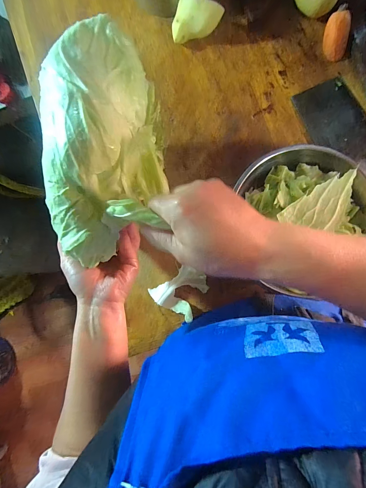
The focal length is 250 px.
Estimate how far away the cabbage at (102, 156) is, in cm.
25.6
